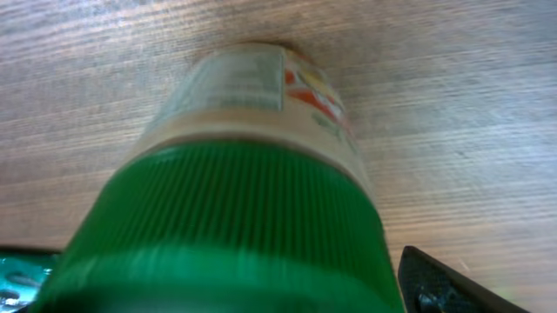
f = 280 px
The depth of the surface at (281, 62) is 89 millimeters.
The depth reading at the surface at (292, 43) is 99 millimeters.
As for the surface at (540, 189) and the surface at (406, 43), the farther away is the surface at (540, 189).
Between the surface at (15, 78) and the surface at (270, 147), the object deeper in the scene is the surface at (15, 78).
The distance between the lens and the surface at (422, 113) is 113 millimeters.
